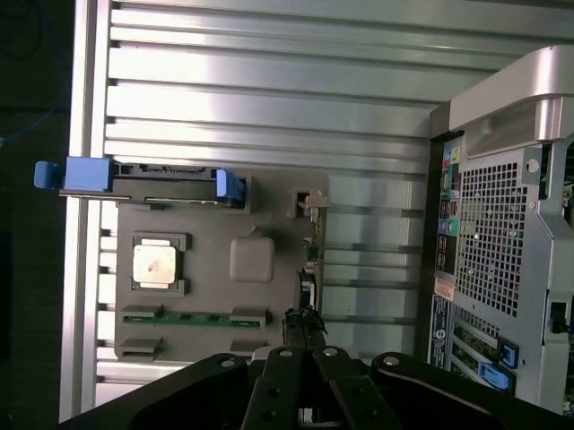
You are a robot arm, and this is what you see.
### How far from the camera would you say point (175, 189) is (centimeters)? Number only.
22.0

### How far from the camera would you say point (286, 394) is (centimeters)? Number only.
8.3

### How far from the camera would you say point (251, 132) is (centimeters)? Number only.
37.5

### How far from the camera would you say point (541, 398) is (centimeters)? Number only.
21.9

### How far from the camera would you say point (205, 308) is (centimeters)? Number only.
37.4

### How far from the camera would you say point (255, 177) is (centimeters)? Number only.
37.3

